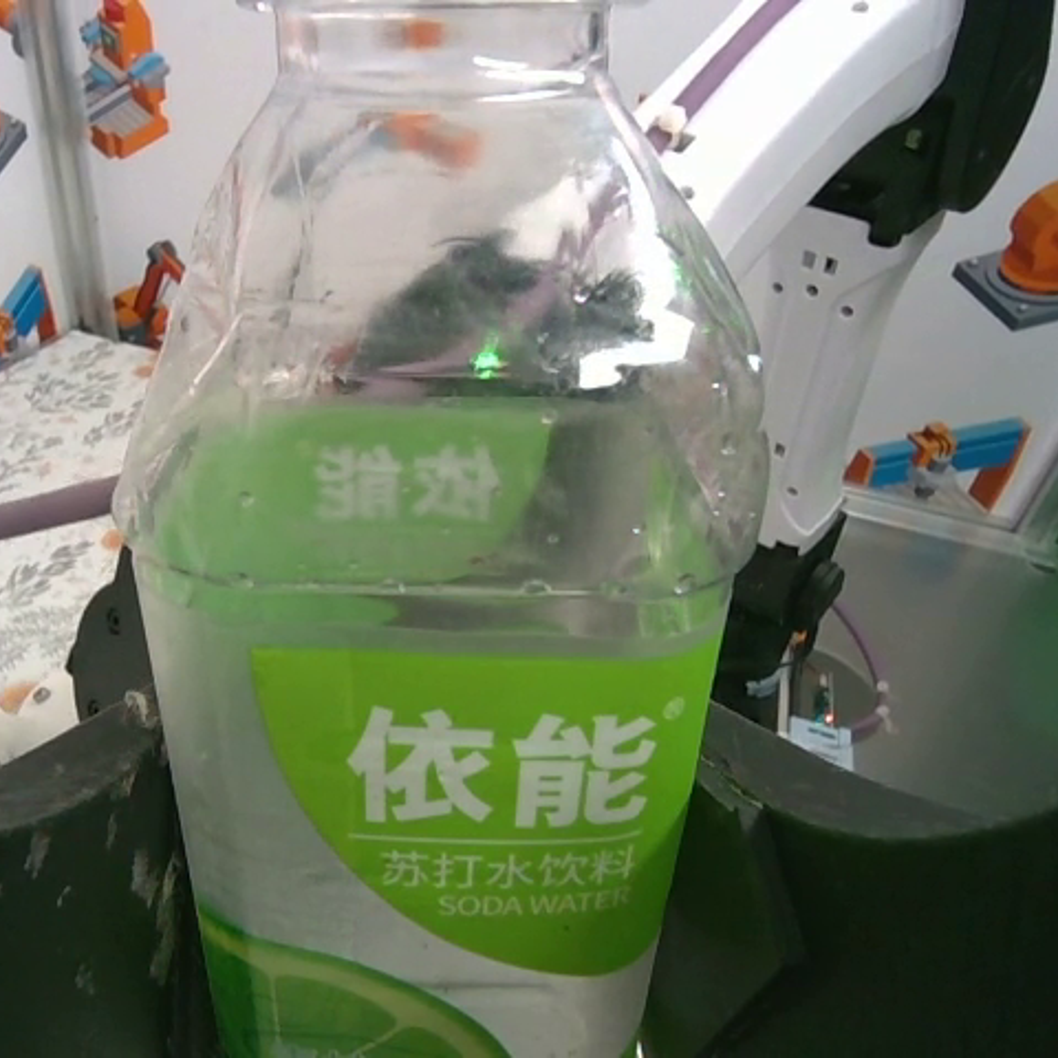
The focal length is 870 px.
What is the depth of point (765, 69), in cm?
25.8
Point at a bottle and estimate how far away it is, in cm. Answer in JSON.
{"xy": [439, 497], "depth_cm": 6.7}
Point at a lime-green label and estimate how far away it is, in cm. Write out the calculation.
Pixel: (503, 794)
Edge pixels: (306, 815), (683, 805)
Size in the image = sqrt((683 - 306)^2 + (815 - 805)^2) = 377 px
Actual size: about 3.5 cm
Depth = focal length * actual size / size in the image = 870 * 3.5 / 377 = 8.1 cm
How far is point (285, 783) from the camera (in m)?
0.07
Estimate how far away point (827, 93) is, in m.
0.26
